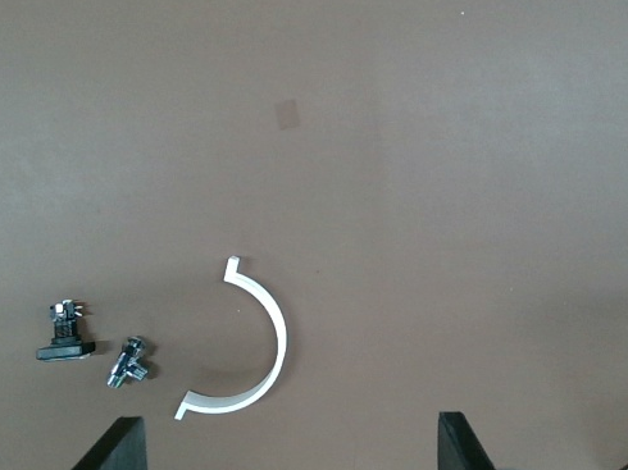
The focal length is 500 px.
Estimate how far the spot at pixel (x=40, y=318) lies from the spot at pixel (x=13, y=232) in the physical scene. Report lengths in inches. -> 4.0 inches
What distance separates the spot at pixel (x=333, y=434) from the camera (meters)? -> 0.570 meters
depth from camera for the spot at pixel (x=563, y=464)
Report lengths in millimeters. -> 563 millimeters
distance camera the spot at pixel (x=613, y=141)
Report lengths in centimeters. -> 52.9 centimeters
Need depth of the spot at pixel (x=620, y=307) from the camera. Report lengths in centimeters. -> 54.4 centimeters
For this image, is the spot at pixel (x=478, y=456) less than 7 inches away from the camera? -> Yes
